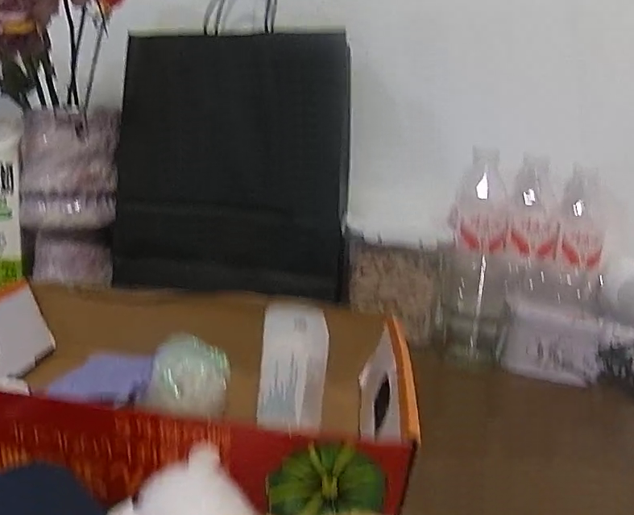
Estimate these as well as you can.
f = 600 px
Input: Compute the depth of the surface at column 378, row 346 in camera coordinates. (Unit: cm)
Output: 48.3
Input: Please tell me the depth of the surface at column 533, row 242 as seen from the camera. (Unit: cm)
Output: 66.4
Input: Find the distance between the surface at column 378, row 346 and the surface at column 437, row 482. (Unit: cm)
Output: 13.8
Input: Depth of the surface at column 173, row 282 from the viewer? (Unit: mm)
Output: 661
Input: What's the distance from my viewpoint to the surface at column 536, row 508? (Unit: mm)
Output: 348
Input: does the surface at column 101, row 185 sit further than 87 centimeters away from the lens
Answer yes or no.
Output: No.
